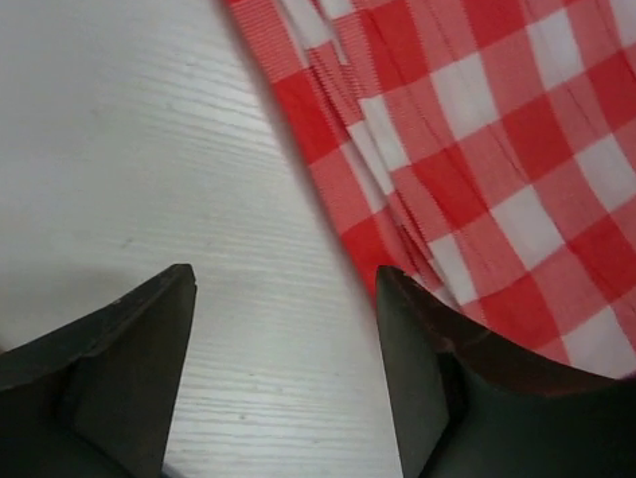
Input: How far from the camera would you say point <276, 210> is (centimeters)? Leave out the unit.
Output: 20.6
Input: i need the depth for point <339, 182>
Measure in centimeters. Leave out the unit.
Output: 20.4
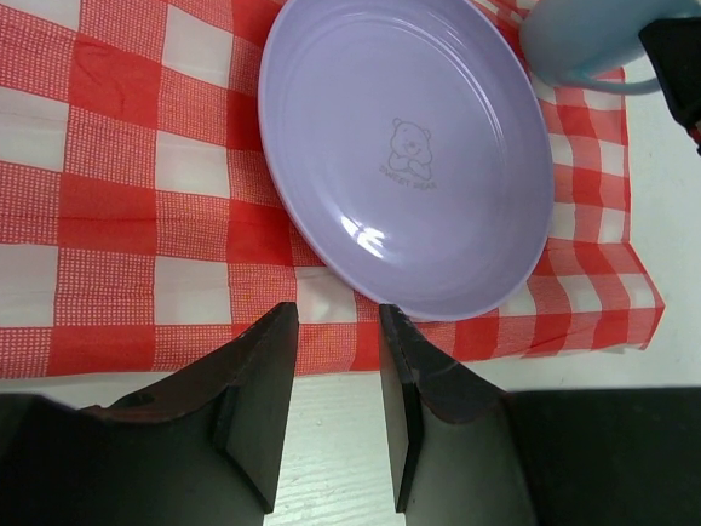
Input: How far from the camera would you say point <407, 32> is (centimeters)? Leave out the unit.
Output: 27.9
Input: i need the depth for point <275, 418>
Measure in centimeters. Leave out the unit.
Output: 11.5
